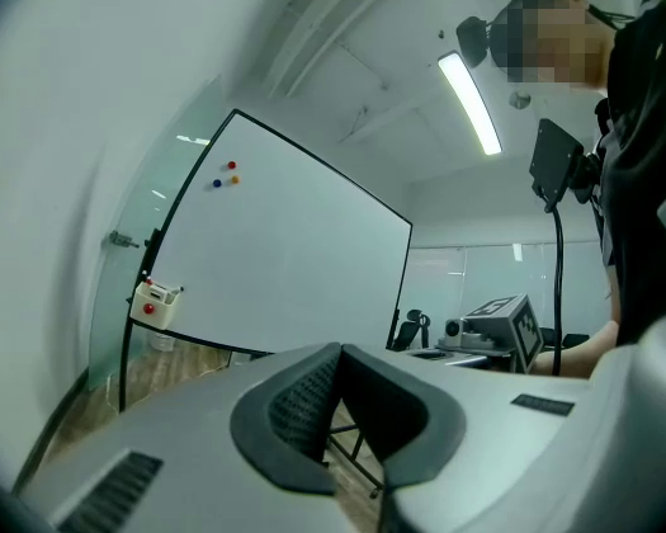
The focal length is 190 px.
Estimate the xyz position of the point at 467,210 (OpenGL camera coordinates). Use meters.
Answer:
(2.259, 0.916, -2.704)

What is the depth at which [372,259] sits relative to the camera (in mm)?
997

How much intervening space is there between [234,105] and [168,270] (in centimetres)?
240.2

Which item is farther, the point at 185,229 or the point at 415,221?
the point at 415,221

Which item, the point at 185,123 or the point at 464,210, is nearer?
the point at 185,123

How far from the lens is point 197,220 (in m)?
0.573

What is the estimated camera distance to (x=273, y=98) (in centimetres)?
197.6

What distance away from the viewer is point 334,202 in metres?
0.863

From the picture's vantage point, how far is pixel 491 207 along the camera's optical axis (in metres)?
2.402

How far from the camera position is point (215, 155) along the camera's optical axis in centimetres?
58.1

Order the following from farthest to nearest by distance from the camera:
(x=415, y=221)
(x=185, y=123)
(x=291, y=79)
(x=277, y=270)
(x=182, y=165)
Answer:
(x=415, y=221) > (x=291, y=79) > (x=182, y=165) > (x=185, y=123) > (x=277, y=270)

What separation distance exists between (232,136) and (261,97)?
2206mm

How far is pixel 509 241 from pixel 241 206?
3.313 m

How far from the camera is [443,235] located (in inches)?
117.08

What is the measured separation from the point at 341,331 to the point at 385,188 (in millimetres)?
2970

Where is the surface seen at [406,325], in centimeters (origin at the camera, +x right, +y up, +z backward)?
(105.3, -87.0, -262.6)

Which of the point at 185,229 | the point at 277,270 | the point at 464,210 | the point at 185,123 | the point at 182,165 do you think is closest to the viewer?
the point at 185,229

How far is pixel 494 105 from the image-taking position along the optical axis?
1.355 meters

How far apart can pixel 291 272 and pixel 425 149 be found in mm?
3048

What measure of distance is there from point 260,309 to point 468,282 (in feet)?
9.812

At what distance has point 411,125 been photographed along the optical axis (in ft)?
7.113

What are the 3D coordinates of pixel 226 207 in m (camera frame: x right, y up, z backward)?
(-0.386, 0.206, -0.622)

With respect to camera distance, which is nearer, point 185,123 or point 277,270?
point 277,270
